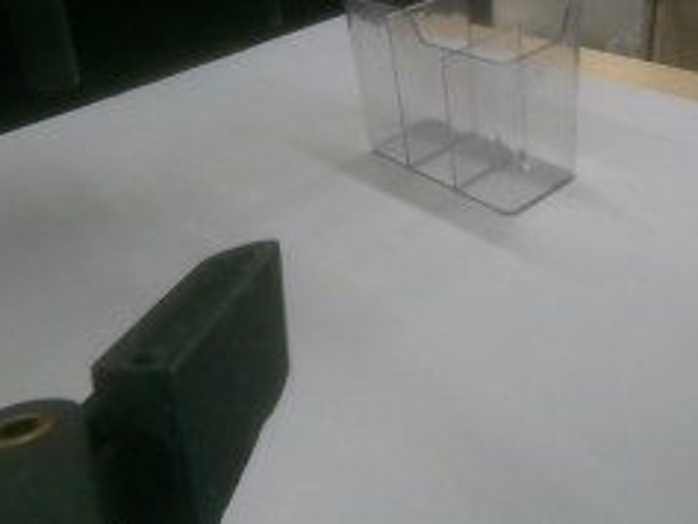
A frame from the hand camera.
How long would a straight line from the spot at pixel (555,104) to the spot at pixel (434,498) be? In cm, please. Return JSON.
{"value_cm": 20.5}
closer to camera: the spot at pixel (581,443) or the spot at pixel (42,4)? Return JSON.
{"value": "spot at pixel (581,443)"}
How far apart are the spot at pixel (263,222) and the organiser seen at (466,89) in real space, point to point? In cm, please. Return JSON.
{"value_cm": 13.8}
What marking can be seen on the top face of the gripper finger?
There is a small dark round hole near one end of it.
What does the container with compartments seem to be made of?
Clear plastic
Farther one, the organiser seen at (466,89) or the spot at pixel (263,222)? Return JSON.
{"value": "spot at pixel (263,222)"}
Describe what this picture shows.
A clear, divided container stands on a white surface, with a dark gripper finger in the lower left foreground.
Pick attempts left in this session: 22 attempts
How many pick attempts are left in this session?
22 attempts
